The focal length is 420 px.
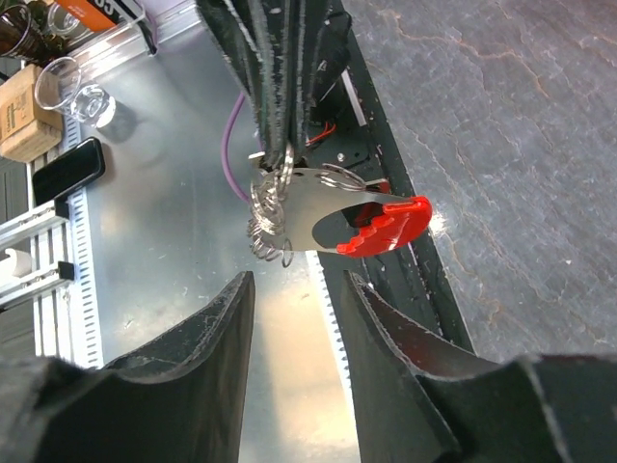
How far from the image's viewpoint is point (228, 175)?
23.80 inches

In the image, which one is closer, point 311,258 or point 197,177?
point 311,258

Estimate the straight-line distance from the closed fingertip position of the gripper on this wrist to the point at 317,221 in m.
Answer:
0.038

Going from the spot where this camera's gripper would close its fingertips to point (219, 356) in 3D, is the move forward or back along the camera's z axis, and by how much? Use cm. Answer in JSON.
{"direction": "back", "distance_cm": 6.3}

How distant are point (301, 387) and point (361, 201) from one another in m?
0.379

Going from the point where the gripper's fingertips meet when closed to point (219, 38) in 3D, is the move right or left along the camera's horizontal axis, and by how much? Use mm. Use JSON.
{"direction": "left", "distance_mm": 32}

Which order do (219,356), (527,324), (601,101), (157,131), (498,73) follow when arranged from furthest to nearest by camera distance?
(157,131) → (498,73) → (601,101) → (527,324) → (219,356)

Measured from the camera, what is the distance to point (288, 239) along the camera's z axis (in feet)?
0.581

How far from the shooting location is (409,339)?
87 mm

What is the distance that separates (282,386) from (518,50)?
1.670 feet

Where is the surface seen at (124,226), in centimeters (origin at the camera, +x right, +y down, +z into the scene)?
(-28.6, -0.8, 64.1)

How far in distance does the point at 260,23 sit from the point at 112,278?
0.586 m

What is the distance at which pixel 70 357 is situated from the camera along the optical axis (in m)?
0.615

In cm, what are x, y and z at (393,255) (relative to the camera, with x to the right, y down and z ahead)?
(10.3, 2.9, 50.5)

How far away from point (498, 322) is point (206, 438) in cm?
44.6

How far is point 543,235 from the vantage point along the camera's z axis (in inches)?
18.15

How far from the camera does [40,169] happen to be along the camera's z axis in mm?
715

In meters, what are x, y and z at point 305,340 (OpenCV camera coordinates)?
(-0.004, 0.134, 0.514)

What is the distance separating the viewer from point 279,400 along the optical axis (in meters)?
0.506

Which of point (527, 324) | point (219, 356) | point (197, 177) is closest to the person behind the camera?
point (219, 356)

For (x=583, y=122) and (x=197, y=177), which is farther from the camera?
(x=197, y=177)

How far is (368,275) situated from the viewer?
0.506 metres

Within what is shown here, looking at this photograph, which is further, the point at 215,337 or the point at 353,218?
the point at 353,218

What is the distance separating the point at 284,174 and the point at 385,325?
0.080m

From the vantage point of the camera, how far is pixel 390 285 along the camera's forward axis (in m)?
0.498

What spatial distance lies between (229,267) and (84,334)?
25.7cm

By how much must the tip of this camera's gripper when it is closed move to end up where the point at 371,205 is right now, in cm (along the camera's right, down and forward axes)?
(3.4, -3.0, 4.7)
